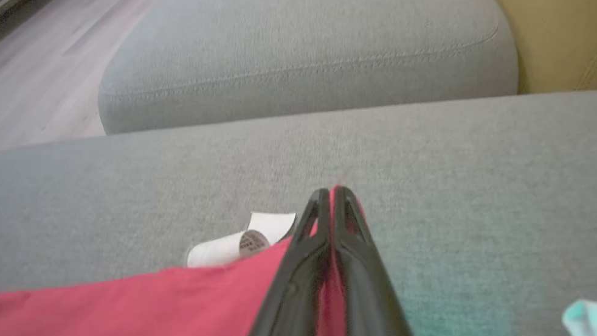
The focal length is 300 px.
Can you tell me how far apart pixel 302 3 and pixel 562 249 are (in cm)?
37.0

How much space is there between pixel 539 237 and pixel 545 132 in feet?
0.278

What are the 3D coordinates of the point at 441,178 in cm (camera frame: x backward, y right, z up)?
(-15.7, 7.8, -0.5)

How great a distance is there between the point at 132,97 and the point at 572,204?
43.9cm

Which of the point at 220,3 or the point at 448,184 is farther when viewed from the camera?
the point at 220,3

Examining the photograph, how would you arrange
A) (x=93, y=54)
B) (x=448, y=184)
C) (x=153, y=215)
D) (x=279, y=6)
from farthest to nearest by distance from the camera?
(x=93, y=54) > (x=279, y=6) > (x=153, y=215) > (x=448, y=184)

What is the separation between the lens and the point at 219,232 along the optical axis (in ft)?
0.544

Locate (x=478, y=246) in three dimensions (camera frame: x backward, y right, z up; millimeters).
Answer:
(-126, 81, -35)

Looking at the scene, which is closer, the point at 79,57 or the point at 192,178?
the point at 192,178

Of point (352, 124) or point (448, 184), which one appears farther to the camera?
point (352, 124)

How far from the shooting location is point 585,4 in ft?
0.783

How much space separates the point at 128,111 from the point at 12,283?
26.5 centimetres

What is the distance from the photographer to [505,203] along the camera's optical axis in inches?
5.41

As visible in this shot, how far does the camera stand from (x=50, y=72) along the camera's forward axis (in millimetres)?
1391

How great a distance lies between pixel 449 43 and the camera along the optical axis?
305mm

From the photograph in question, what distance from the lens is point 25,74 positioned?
1448 mm

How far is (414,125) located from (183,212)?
0.160m

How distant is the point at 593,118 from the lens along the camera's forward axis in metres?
0.172

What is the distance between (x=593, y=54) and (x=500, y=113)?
0.163 meters

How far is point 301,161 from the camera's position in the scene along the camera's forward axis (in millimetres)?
193

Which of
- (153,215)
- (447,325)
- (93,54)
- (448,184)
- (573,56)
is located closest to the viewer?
(447,325)

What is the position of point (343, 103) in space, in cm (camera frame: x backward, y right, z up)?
(-33.6, 5.1, 7.2)

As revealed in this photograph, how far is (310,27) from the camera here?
347 millimetres
